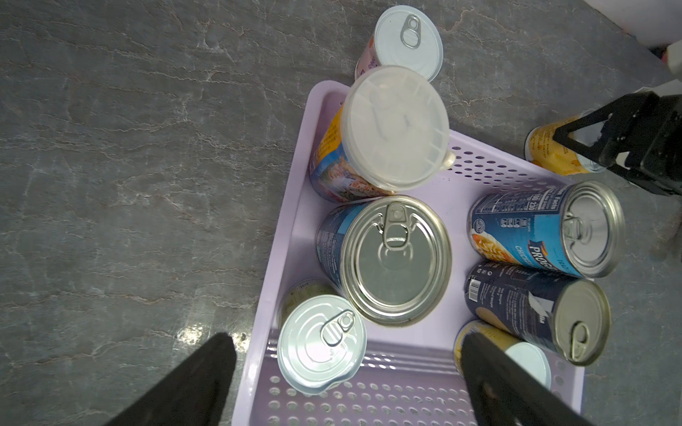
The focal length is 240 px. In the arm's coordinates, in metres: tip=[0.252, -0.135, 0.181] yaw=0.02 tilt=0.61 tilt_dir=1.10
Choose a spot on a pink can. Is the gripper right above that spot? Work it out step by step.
Pink can: pixel (406, 43)
Spot straight below the gripper: (295, 270)
Offset right in the image ≈ 0.098 m
Offset up in the image ≈ 0.210 m
Image right, in the arm's axes = (cos(yaw), sin(yaw)) = (cos(0.02), sin(0.02)) = (1.000, 0.020)
Image up, in the arm's axes = (-sin(yaw), cos(yaw)) = (-0.020, 1.000)
Move = offset right × image right + offset up × image up = 0.098 × (1.000, 0.020) + 0.210 × (-0.020, 1.000) = (0.094, 0.212) m
New position = tip + move = (0.252, -0.135) + (0.094, 0.212) = (0.346, 0.077) m
Distance to move = √(0.094² + 0.212²) = 0.232 m
Lined up (within 0.02 m)? 0.232 ≥ 0.02, so no
